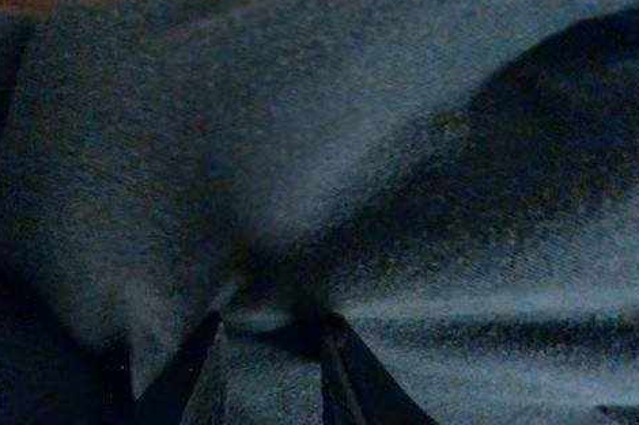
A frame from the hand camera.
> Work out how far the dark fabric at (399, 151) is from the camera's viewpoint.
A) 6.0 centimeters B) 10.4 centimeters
B) 10.4 centimeters
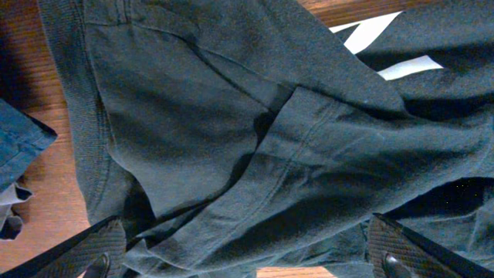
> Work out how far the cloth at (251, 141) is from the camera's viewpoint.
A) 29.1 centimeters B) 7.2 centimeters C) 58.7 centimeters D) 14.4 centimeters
D) 14.4 centimeters
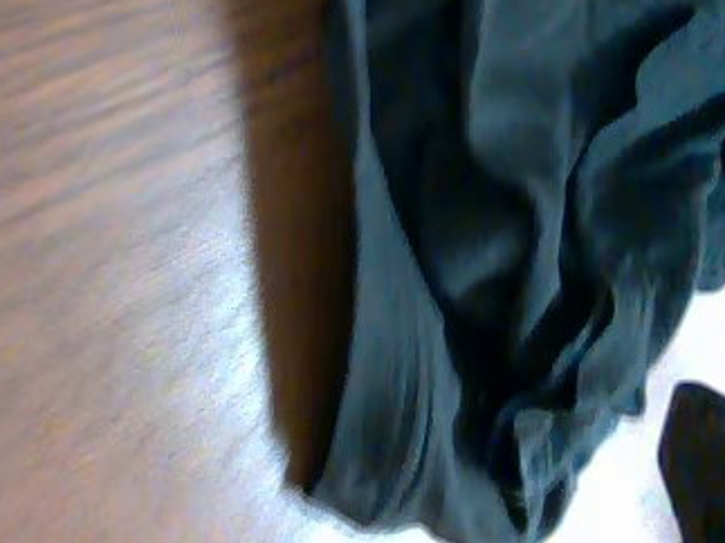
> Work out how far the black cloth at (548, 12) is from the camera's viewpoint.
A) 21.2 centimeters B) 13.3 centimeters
A) 21.2 centimeters
